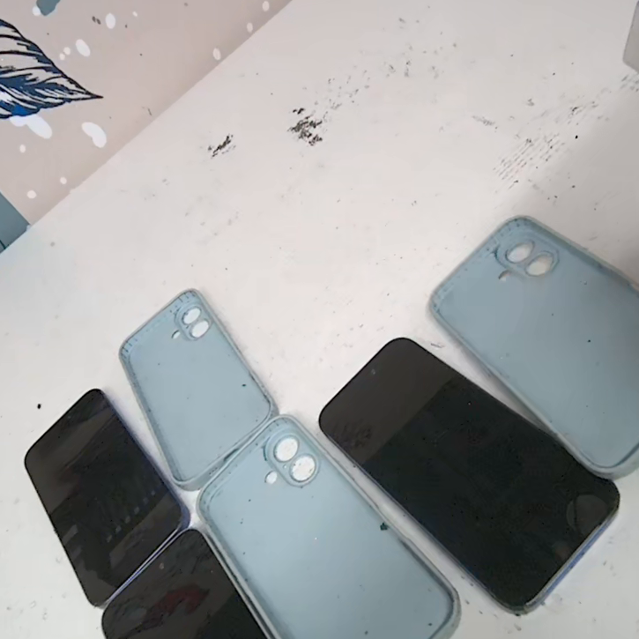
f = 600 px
What's the actual width across the black phone @ (x=476, y=471), in centimeters? Digits only.
7.1
The black phone @ (x=476, y=471) length, in centimeters? Digits only.
14.5
